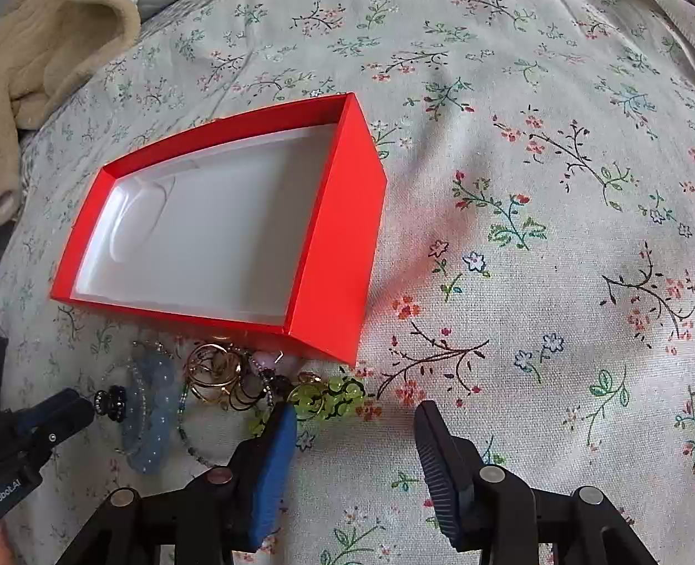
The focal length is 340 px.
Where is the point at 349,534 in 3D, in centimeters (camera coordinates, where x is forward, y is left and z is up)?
(11.2, 0.0, -10.1)

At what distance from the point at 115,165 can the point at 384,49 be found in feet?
0.69

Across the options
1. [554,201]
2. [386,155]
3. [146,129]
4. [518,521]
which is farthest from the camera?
[146,129]

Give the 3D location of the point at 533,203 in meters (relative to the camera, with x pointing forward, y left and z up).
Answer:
(0.141, -0.086, 0.039)

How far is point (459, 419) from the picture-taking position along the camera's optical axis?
120mm

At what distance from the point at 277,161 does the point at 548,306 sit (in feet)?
0.42

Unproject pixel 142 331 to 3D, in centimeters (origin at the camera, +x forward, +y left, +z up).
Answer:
(18.9, 13.1, -2.8)

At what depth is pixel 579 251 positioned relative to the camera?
12.8 centimetres

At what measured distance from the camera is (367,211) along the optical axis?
0.14 metres

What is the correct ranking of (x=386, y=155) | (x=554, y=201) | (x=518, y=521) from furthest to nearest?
1. (x=386, y=155)
2. (x=554, y=201)
3. (x=518, y=521)

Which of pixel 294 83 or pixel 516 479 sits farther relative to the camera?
pixel 294 83

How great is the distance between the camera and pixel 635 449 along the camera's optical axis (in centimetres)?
9.1

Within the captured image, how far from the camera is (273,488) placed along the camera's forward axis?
0.254ft

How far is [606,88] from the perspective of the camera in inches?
5.89

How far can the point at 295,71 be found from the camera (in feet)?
0.77

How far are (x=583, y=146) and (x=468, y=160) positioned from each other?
0.233 feet

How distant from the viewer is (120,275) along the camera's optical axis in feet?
0.52

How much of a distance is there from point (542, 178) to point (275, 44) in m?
0.29

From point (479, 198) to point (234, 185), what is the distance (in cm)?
11.2

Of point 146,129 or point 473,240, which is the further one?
point 146,129

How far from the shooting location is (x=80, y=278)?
16.5cm

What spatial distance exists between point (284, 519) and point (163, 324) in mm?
100

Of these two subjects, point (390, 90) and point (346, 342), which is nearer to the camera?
point (346, 342)
